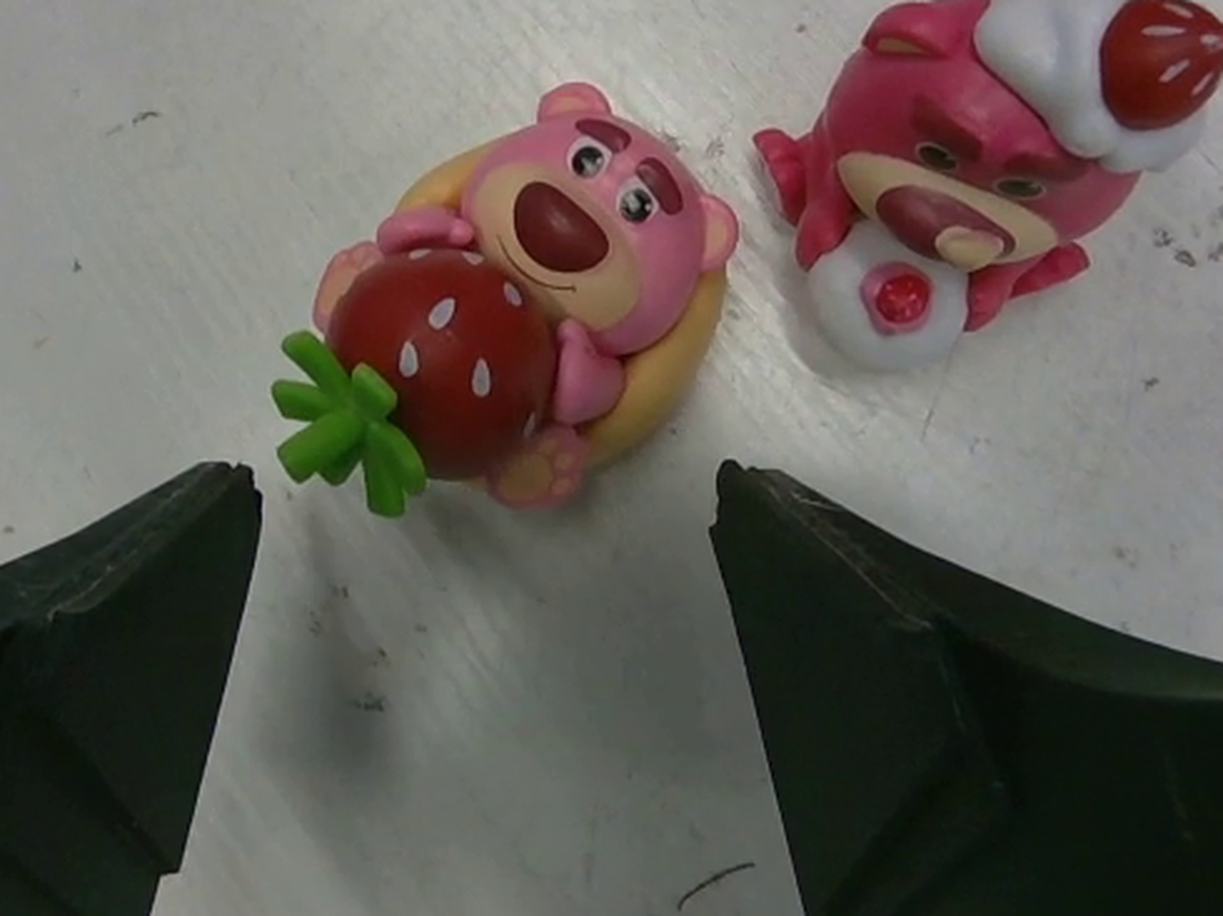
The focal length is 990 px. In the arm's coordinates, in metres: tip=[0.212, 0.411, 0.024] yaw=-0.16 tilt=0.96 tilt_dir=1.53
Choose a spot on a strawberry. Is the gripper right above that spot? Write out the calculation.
Strawberry: at (535, 320)
Spot straight below the gripper: (472, 452)
Error right in the picture ~ 0.013 m
Error up in the picture ~ 0.017 m
Picture right, in the arm's axes = (cos(yaw), sin(yaw)) = (cos(-0.16), sin(-0.16)) = (0.987, -0.159)
Picture up, in the arm's axes = (-sin(yaw), cos(yaw)) = (0.159, 0.987)
Move = error right * picture right + error up * picture up = 0.013 * (0.987, -0.159) + 0.017 * (0.159, 0.987) = (0.016, 0.015) m
New position = tip + move = (0.212, 0.411) + (0.016, 0.015) = (0.228, 0.426) m
Distance to move = sqrt(0.016**2 + 0.015**2) = 0.022 m
Lined up (within 0.02 m)? 0.022 >= 0.02, so no
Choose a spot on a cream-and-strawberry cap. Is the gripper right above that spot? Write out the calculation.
Cream-and-strawberry cap: at (1059, 51)
Spot straight below the gripper: (472, 452)
Error right in the picture ~ 0.069 m
Error up in the picture ~ 0.044 m
Picture right, in the arm's axes = (cos(yaw), sin(yaw)) = (cos(-0.16), sin(-0.16)) = (0.987, -0.159)
Picture up, in the arm's axes = (-sin(yaw), cos(yaw)) = (0.159, 0.987)
Move = error right * picture right + error up * picture up = 0.069 * (0.987, -0.159) + 0.044 * (0.159, 0.987) = (0.075, 0.032) m
New position = tip + move = (0.212, 0.411) + (0.075, 0.032) = (0.287, 0.443) m
Distance to move = sqrt(0.075**2 + 0.032**2) = 0.082 m
Lined up (within 0.02 m)? 0.082 >= 0.02, so no
